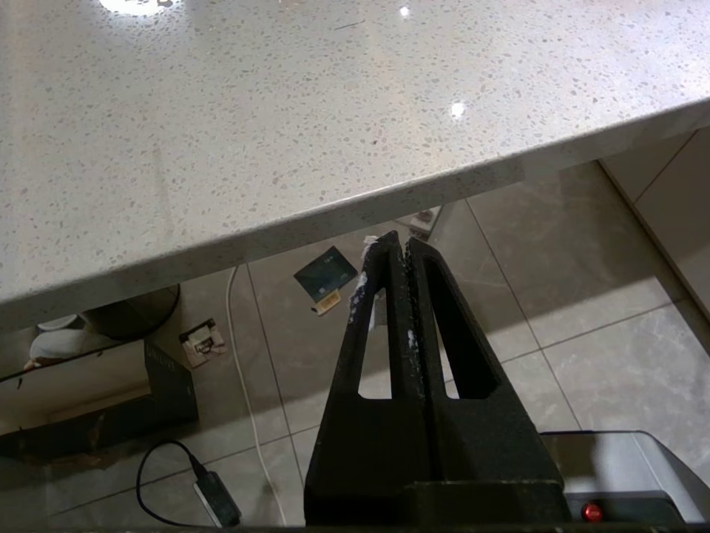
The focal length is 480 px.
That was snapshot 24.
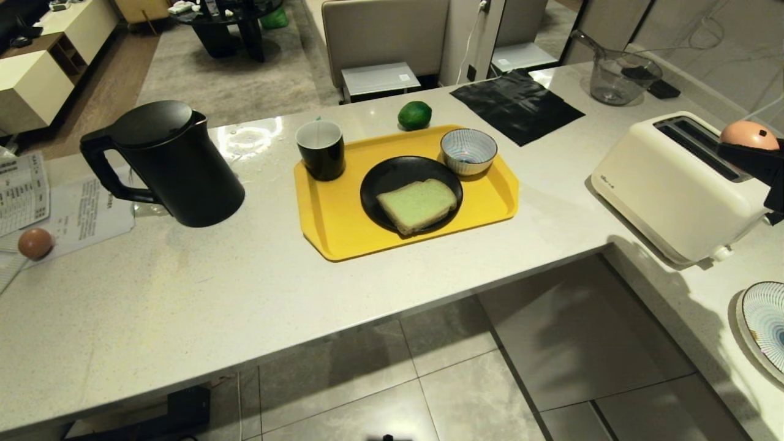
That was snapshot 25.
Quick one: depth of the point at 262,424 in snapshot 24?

1079 millimeters

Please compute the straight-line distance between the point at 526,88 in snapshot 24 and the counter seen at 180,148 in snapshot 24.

242 millimeters

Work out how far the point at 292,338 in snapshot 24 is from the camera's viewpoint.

1172 millimeters

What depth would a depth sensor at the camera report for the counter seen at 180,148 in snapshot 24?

319 millimeters

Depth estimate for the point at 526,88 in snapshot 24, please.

337 millimeters

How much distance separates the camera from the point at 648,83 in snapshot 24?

338 millimeters

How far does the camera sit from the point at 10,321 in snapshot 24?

289 millimeters

